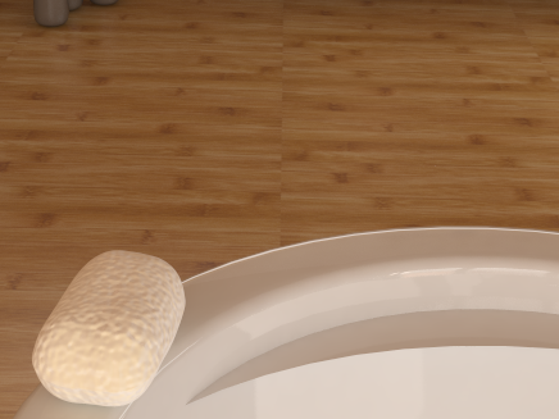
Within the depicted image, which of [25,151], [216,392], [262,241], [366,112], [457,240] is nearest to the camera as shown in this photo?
[216,392]

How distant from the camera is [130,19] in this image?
381 cm

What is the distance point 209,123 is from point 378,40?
0.88m

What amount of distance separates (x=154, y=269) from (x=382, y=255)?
27 cm

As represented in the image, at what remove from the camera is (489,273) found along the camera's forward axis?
1.15m

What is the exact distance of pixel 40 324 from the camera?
223 centimetres

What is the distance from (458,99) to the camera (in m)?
3.30

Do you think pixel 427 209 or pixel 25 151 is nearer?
pixel 427 209

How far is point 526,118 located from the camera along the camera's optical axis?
3.19m

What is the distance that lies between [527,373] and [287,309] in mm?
277

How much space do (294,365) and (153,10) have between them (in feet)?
9.77

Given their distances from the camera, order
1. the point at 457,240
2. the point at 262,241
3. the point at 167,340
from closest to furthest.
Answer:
the point at 167,340
the point at 457,240
the point at 262,241

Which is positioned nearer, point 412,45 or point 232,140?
point 232,140

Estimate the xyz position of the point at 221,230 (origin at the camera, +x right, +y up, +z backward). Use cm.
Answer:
(-13, -4, -258)

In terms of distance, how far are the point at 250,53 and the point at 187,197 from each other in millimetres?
989

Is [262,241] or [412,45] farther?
[412,45]

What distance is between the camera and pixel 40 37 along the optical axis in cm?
362

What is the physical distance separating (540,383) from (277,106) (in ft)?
6.86

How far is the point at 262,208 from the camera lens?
2.68 metres

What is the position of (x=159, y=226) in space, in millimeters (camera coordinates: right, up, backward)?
(-269, -36, -2586)

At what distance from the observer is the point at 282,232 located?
2.58 m

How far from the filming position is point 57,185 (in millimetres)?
2742

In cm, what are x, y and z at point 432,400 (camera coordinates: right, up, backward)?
(16, -20, -119)
